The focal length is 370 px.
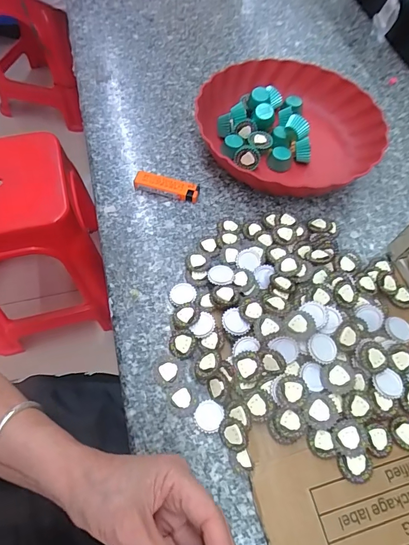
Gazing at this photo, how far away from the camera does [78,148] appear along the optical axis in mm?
1623

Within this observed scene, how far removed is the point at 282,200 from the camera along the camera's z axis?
0.464 metres

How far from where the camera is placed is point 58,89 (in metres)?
1.457

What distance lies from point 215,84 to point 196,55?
0.469 ft

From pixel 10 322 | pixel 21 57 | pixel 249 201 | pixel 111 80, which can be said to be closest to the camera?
pixel 249 201

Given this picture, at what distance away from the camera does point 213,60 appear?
60.3 cm

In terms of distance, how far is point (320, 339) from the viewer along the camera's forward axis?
0.332 m

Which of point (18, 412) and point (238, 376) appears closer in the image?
point (18, 412)

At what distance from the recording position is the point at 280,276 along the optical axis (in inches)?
14.95

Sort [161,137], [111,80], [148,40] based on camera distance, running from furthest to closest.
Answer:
[148,40] > [111,80] > [161,137]

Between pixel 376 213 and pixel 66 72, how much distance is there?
1389 mm

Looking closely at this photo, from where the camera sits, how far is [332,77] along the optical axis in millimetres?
523

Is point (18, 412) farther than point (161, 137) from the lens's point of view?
No

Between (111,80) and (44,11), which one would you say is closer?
(111,80)

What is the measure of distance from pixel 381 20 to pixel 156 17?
1.316ft

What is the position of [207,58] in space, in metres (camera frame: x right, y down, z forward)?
(0.005, -0.355, 0.604)

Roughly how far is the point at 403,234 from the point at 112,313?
322 mm

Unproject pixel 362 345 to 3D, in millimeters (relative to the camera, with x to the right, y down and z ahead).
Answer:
(146, 67, 337)

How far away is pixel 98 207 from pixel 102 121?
15.3 cm

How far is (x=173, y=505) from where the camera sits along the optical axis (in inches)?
9.87

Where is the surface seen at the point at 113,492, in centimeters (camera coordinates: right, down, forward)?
(-6.0, 14.5, 24.0)

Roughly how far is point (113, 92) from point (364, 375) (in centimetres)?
51.0

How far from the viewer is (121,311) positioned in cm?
37.7
